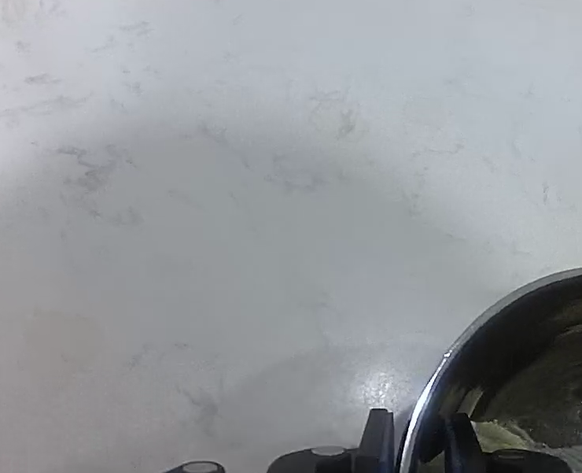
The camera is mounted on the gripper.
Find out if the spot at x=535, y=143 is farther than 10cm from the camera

Yes

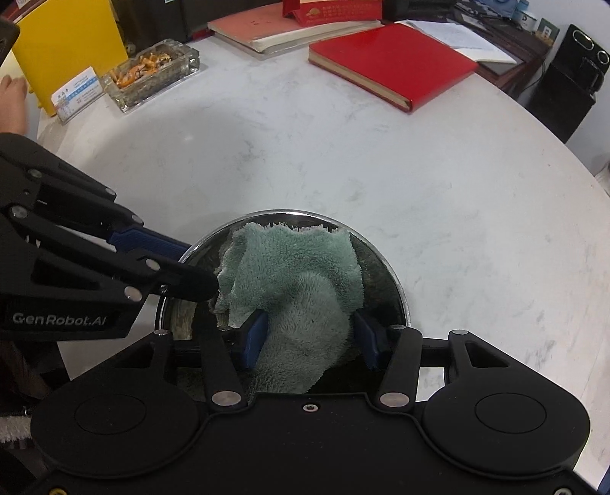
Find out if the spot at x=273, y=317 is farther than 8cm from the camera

Yes

